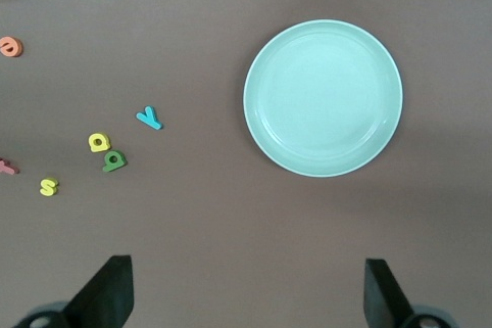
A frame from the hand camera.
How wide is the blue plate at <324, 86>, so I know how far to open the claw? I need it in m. about 0.198 m
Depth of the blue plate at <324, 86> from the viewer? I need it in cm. about 50.9 cm
